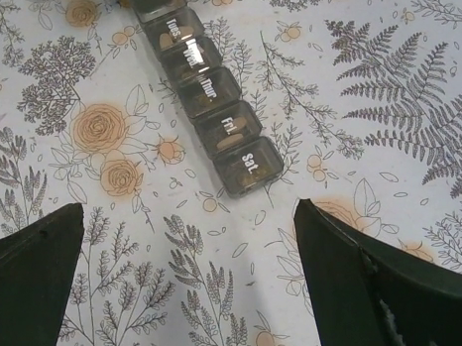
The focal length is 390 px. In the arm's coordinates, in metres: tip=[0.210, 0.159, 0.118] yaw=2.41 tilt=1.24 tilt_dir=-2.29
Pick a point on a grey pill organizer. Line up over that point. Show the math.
Grey pill organizer: pixel (248, 163)
Going straight down, the gripper lands at: (198, 252)
Gap right in the image ≈ 0.032 m
Gap up in the image ≈ 0.051 m
Image right, in the arm's axes = (cos(yaw), sin(yaw)) = (cos(2.41), sin(2.41)) = (-0.744, 0.668)
Image up, in the arm's axes = (-sin(yaw), cos(yaw)) = (-0.668, -0.744)
Move = gap right * image right + gap up * image up = 0.032 * (-0.744, 0.668) + 0.051 * (-0.668, -0.744) = (-0.058, -0.017) m
Goal = tip + move = (0.210, 0.159) + (-0.058, -0.017) = (0.152, 0.142) m
Distance to move = sqrt((-0.058)^2 + (-0.017)^2) = 0.060 m
Lined up before the move (within 0.02 m)? 0.060 >= 0.02, so no
